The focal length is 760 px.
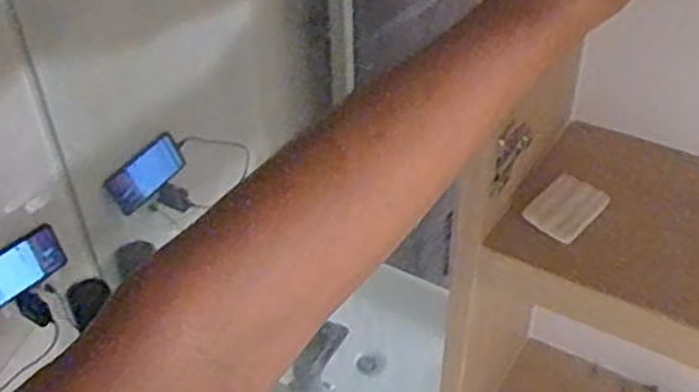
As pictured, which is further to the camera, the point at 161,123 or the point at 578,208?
the point at 161,123

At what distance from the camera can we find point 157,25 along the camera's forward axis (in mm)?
1428

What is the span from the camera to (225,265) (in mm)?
301

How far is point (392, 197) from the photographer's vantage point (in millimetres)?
328

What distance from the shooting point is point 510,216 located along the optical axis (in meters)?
0.628

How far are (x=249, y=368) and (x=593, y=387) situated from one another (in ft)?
2.037

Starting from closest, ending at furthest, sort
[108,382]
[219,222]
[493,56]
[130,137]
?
[108,382] → [219,222] → [493,56] → [130,137]

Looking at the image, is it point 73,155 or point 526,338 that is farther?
point 73,155

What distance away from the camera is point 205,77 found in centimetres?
157.6

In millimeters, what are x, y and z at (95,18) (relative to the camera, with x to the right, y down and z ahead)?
(-424, -296, 1299)

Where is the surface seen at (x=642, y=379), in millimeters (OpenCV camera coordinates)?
(329, 206, 843)

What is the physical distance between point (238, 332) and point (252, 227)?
0.043 m

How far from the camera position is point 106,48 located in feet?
4.446

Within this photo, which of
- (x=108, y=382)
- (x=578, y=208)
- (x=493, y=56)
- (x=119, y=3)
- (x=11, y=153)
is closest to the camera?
(x=108, y=382)

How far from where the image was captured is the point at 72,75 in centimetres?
131.7

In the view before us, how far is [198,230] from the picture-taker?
31.3cm

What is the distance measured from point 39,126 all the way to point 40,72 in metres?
0.093

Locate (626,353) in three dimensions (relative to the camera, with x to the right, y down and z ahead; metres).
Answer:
(0.313, 0.178, 0.849)

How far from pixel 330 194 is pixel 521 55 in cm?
11.8

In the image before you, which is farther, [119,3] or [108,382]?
[119,3]

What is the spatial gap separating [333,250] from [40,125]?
1038 millimetres

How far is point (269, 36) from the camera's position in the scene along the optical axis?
1.646 metres

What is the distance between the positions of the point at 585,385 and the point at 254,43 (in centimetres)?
106.1
